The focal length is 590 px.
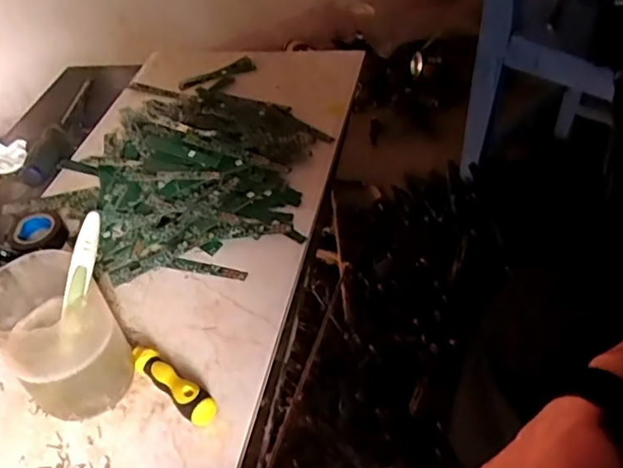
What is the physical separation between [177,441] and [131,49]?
1163 mm

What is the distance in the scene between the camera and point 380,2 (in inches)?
51.92

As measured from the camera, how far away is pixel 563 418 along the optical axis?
28.1 centimetres

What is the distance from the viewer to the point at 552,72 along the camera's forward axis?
732 millimetres

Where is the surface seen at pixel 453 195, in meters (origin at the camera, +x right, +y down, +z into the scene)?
(0.209, -0.057, 0.891)

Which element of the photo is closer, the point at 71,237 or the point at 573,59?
the point at 71,237

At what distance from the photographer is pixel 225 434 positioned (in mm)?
401

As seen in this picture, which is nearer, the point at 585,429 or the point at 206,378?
the point at 585,429

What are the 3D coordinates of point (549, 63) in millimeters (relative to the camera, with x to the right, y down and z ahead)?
(284, -203, 726)

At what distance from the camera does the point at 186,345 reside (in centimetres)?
45.9

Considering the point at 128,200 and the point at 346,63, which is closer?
the point at 128,200

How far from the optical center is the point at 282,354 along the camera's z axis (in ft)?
1.498

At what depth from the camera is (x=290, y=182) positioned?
576mm

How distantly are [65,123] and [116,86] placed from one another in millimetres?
157

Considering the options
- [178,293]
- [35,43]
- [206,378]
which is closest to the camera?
[206,378]

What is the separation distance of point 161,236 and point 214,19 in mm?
973

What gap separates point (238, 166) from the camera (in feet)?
1.904

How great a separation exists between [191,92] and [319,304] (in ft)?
1.382

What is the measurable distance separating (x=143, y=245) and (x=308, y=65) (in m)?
0.313

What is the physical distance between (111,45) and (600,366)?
129.6cm

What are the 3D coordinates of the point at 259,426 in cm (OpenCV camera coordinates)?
(-3.7, 13.7, 42.0)

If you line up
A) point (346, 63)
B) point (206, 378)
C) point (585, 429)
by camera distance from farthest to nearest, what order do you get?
point (346, 63) > point (206, 378) > point (585, 429)

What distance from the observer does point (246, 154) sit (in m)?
0.584
